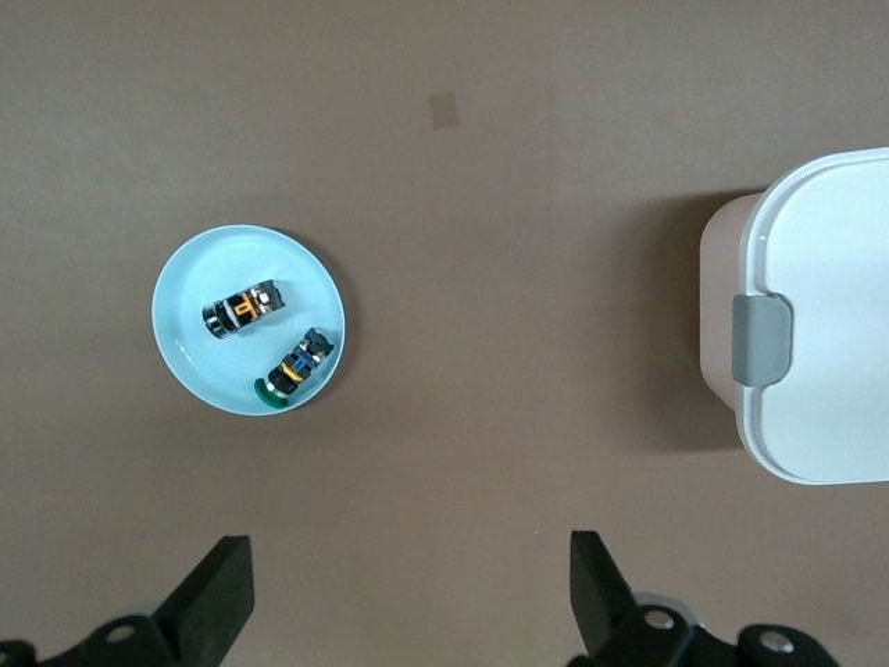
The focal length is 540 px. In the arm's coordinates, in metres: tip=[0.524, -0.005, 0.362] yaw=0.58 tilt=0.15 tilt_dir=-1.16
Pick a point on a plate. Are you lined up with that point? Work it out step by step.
Plate: pixel (195, 361)
Spot straight below the gripper: (447, 313)
Error right in the picture ~ -0.254 m
Error up in the picture ~ -0.045 m
Picture right, in the arm's axes = (cos(yaw), sin(yaw)) = (cos(0.58), sin(0.58)) = (0.836, 0.548)
Picture up, in the arm's axes = (-sin(yaw), cos(yaw)) = (-0.548, 0.836)
Move = error right * picture right + error up * picture up = -0.254 * (0.836, 0.548) + (-0.045) * (-0.548, 0.836) = (-0.188, -0.177) m
New position = tip + move = (0.524, -0.005) + (-0.188, -0.177) = (0.336, -0.182) m
Distance to move = sqrt((-0.188)**2 + (-0.177)**2) = 0.258 m
Lined up (within 0.02 m)? 0.258 >= 0.02, so no
